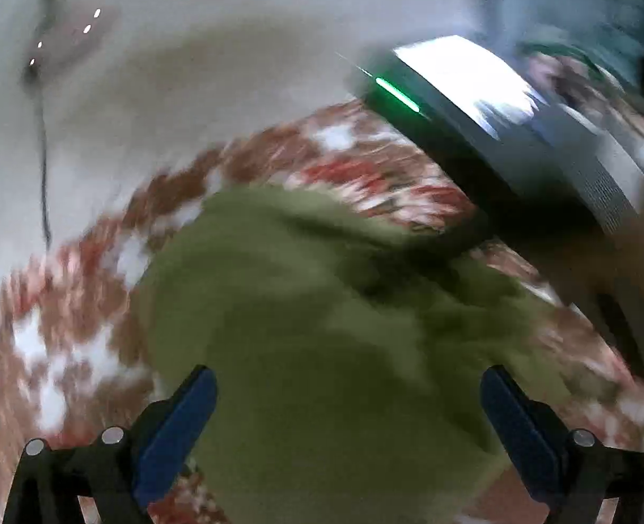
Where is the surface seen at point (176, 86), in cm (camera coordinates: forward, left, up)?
(55.4, 30.2, 35.9)

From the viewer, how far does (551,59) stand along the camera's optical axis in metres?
0.68

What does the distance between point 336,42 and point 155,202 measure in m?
0.55

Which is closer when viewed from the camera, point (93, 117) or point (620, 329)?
point (620, 329)

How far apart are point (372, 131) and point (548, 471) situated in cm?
74.6

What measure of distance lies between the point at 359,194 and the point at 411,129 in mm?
445

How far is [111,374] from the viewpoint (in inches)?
13.74

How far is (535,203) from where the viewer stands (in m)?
0.10

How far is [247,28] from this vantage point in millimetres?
556

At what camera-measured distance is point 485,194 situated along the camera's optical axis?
0.382ft

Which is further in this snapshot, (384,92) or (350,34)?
(350,34)

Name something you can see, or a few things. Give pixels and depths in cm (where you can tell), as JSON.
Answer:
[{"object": "olive-green garment", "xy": [322, 353]}, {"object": "dangling cable", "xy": [44, 151]}, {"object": "pale wall", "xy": [195, 67], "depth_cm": 55.2}]

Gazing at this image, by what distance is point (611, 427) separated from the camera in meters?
0.18

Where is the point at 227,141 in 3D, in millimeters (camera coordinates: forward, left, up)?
(672, 212, 267)

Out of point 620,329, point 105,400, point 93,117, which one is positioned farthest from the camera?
point 93,117

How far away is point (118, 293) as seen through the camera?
467mm

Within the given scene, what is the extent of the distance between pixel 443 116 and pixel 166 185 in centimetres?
61.0

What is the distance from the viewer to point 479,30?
82.1 centimetres
